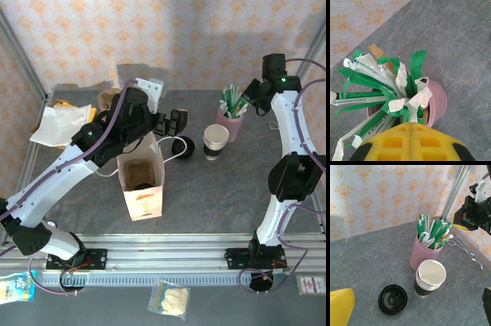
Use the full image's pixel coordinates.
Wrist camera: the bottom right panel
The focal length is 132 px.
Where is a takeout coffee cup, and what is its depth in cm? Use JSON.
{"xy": [429, 278], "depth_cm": 39.9}
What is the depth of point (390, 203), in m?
0.603
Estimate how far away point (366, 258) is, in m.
0.550
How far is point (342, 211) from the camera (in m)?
0.505
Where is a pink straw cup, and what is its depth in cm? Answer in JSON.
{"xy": [424, 255], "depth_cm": 47.3}
